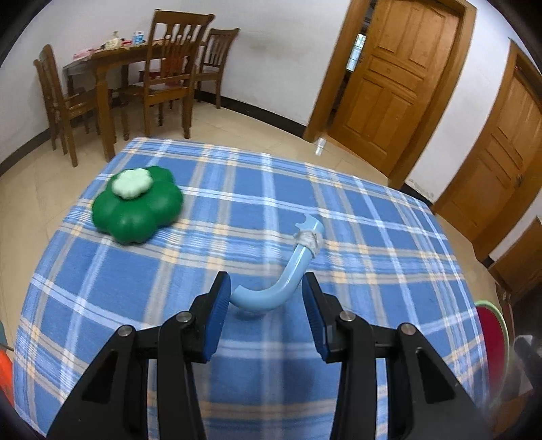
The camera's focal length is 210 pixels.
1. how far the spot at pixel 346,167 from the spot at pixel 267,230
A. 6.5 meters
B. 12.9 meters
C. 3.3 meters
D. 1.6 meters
D.
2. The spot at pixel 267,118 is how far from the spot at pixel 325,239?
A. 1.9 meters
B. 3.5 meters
A.
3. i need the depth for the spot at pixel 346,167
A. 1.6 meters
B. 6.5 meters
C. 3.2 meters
A.
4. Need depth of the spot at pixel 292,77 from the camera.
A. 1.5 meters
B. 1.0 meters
A.
